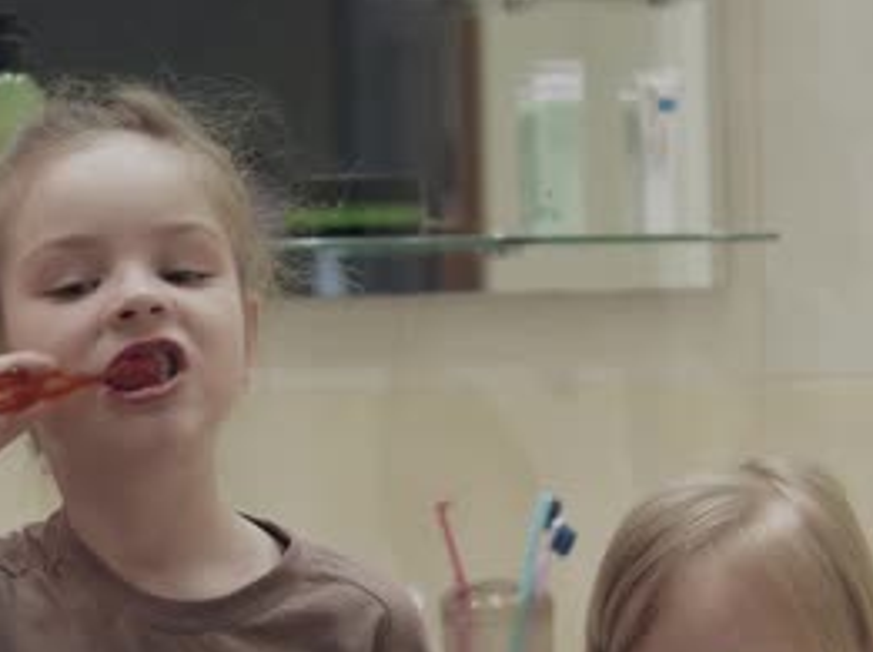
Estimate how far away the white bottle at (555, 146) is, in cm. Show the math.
Endpoints: (550, 61), (551, 235)
True size ~ 14.1 cm
Apparent size = sqrt((551 - 550)**2 + (235 - 61)**2) = 174 px
Focal length ~ 1940 px
Distance from the camera = focal length * true size / apparent size = 1940 * 14.1 / 174 = 157.2 cm
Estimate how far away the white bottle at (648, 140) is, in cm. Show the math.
Endpoints: (651, 67), (654, 233)
True size ~ 13.5 cm
Apparent size = sqrt((654 - 651)**2 + (233 - 67)**2) = 166 px
Distance from the camera = focal length * true size / apparent size = 1940 * 13.5 / 166 = 157.8 cm
